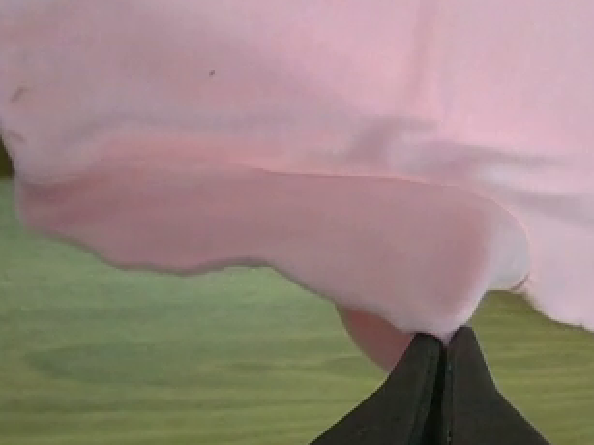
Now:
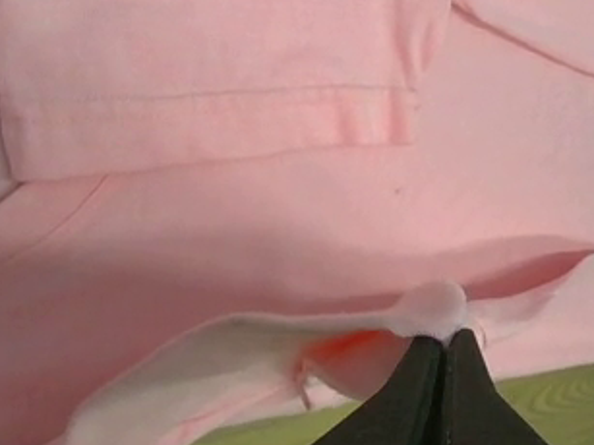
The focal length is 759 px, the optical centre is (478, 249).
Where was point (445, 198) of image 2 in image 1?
out of view
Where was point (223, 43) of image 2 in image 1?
out of view
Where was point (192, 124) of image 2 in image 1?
out of view
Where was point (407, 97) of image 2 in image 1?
out of view
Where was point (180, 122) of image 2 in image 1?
out of view
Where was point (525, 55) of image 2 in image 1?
out of view
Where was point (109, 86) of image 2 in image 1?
out of view
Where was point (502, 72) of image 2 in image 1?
out of view
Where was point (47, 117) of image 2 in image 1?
out of view
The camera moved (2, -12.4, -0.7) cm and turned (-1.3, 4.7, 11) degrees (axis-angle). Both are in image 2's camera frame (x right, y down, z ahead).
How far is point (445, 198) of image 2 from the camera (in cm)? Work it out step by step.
In image 1: out of view, so can't triangulate
Depth ≈ 37.2 cm
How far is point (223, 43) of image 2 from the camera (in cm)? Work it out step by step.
In image 1: out of view, so can't triangulate
Depth ≈ 25.8 cm
